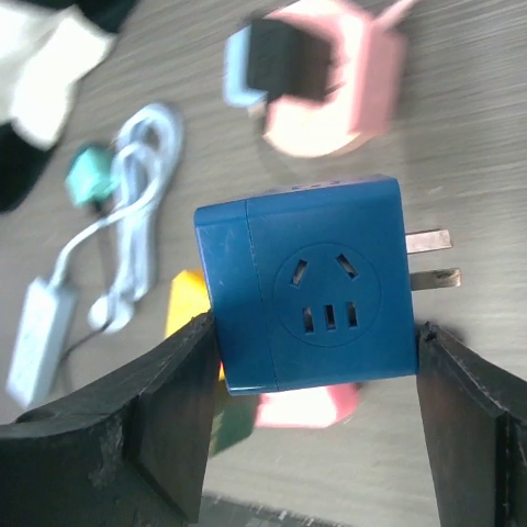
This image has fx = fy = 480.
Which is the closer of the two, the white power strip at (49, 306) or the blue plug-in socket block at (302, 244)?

The blue plug-in socket block.

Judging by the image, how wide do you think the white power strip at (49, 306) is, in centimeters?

I'd put it at 5.4 cm.

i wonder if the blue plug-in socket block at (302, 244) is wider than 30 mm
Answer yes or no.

Yes.

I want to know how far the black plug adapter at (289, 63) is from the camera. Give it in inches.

The camera is 8.3 in from the black plug adapter at (289, 63).

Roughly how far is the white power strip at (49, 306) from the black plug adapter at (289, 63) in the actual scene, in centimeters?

Around 43.7 cm, point to point.

